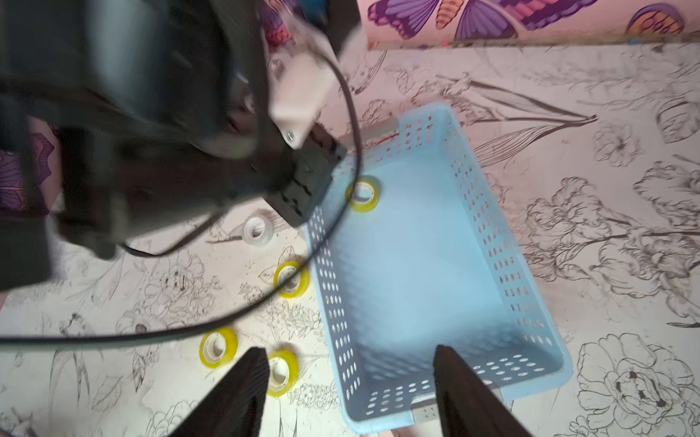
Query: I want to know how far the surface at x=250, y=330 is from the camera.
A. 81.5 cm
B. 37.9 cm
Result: B
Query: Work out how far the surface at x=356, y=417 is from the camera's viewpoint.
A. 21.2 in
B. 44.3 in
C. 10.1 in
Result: C
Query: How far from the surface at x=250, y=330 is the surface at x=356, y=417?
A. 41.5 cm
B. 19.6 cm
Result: B
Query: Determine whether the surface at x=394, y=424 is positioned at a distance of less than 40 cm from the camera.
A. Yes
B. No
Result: A
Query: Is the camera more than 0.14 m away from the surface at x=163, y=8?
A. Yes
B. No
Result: B
